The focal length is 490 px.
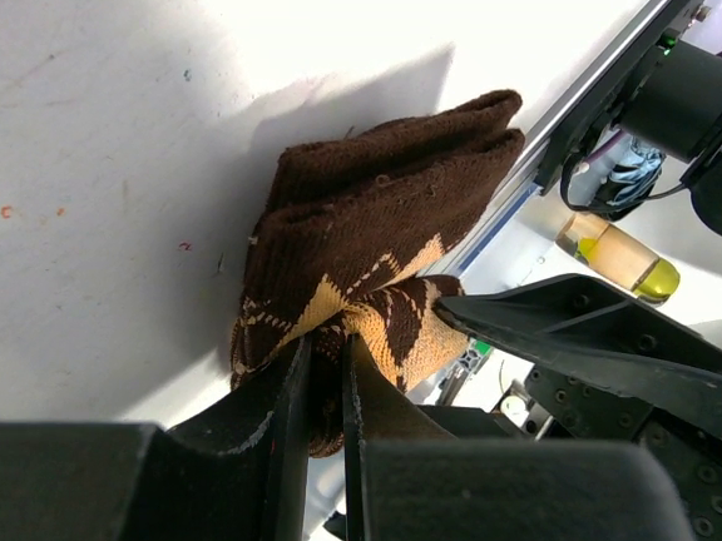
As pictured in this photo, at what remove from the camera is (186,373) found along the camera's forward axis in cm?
13.6

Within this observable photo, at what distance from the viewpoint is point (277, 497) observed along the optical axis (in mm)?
80

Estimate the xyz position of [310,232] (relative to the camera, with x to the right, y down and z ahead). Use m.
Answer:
(-0.010, -0.007, 0.095)

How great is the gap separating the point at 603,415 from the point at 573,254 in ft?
2.088

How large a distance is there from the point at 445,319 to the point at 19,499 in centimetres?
14.6

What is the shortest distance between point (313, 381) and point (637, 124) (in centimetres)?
31.8

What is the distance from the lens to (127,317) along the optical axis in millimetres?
101

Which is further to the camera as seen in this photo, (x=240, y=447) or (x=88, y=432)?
(x=240, y=447)

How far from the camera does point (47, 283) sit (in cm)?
7.9

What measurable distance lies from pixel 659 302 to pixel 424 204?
0.732 metres

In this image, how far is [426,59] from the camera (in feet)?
0.433

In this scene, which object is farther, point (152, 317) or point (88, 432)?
point (152, 317)

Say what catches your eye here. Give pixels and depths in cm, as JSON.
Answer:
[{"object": "socks", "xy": [381, 223], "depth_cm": 10.9}]

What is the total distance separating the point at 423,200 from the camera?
11.2 cm

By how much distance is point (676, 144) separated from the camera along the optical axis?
32.6 cm

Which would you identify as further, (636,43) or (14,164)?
(636,43)

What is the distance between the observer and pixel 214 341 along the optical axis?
0.449 ft

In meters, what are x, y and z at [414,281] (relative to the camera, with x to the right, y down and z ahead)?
(0.017, 0.004, 0.161)
